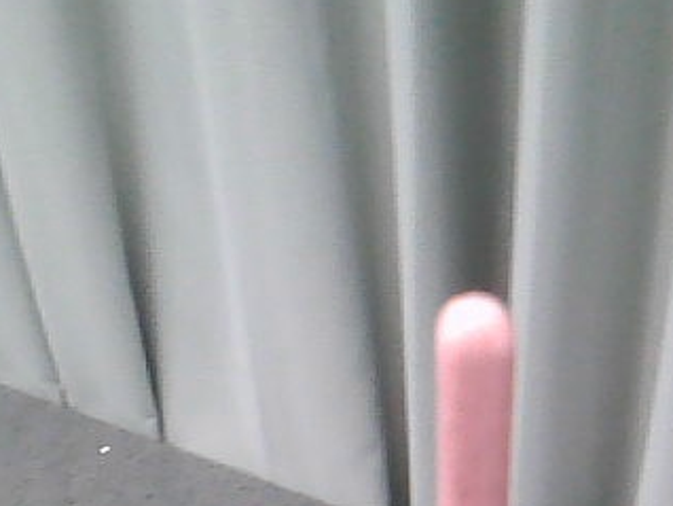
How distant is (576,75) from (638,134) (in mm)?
47

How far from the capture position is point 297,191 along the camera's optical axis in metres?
0.635

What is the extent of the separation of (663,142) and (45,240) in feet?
1.448

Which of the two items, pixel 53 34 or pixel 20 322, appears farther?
pixel 20 322

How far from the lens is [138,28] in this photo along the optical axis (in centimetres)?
69.1

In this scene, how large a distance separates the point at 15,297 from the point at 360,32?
376 mm

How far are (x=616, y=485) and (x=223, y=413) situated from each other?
0.291m

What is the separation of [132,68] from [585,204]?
317mm

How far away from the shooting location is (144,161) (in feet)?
2.413

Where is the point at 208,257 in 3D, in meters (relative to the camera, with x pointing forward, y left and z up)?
(0.723, 0.086, -0.003)

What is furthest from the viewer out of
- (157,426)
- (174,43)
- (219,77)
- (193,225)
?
(157,426)

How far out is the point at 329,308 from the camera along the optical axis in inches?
25.96

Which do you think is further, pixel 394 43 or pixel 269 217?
pixel 269 217

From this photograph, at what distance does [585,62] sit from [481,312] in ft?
1.515

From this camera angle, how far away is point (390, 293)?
66.4 cm

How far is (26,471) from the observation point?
30.29 inches

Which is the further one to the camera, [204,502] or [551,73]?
[204,502]

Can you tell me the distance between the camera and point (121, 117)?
0.731m

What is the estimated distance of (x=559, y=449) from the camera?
62.4 centimetres

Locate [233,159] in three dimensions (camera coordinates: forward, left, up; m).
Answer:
(0.649, 0.061, 0.056)

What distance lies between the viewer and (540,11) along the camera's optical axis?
512mm

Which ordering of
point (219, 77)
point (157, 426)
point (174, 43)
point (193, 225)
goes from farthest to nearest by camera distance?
point (157, 426), point (193, 225), point (174, 43), point (219, 77)

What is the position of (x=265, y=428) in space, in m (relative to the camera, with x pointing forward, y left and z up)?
(0.728, 0.049, -0.122)
